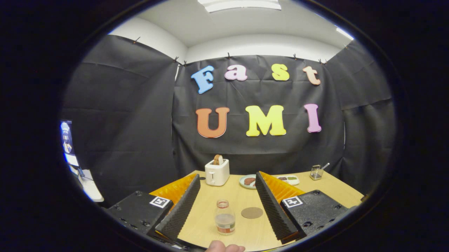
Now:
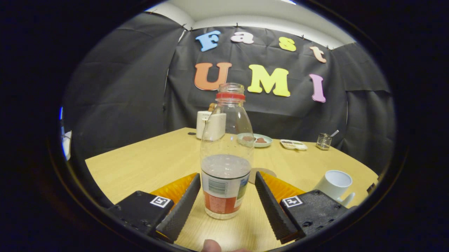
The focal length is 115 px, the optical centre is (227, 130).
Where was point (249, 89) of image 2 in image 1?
[247, 133]
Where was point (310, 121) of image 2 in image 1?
[307, 152]
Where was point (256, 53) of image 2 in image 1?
[251, 91]
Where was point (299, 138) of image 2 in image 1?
[297, 169]
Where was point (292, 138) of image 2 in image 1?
[290, 171]
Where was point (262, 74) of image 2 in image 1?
[258, 115]
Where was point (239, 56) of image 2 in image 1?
[235, 98]
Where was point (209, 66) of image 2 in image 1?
[209, 112]
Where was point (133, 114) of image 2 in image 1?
[147, 160]
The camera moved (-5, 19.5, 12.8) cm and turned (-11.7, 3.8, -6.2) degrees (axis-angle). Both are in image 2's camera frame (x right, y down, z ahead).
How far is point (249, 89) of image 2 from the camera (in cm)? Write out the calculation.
Same point in image 1: (247, 133)
Lens distortion: too large to triangulate
Estimated depth ≈ 76.2 cm
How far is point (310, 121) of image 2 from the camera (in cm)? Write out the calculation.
Same point in image 1: (307, 152)
Lens distortion: too large to triangulate
Estimated depth ≈ 72.4 cm
